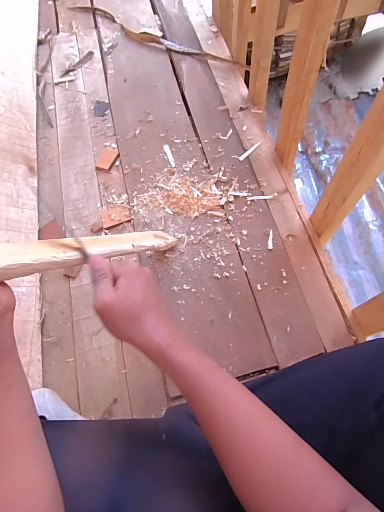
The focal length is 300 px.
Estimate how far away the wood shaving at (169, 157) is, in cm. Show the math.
Edge pixels: (165, 144), (174, 167)
Actual span ~ 6.1 cm
Span in the image = sqrt((174 - 165)**2 + (167 - 144)**2) = 25 px
Distance = focal length * actual span / span in the image = 300 * 6.1 / 25 = 73.2 cm
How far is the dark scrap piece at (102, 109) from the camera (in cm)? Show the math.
Edge pixels: (101, 100), (101, 117)
Actual span ~ 4.5 cm
Span in the image = 117 - 100 = 17 px
Distance = focal length * actual span / span in the image = 300 * 4.5 / 17 = 79.4 cm
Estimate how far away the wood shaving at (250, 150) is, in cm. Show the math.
Edge pixels: (238, 160), (262, 141)
Actual span ~ 7.0 cm
Span in the image = sqrt((262 - 238)**2 + (160 - 141)**2) = 31 px
Distance = focal length * actual span / span in the image = 300 * 7.0 / 31 = 67.7 cm
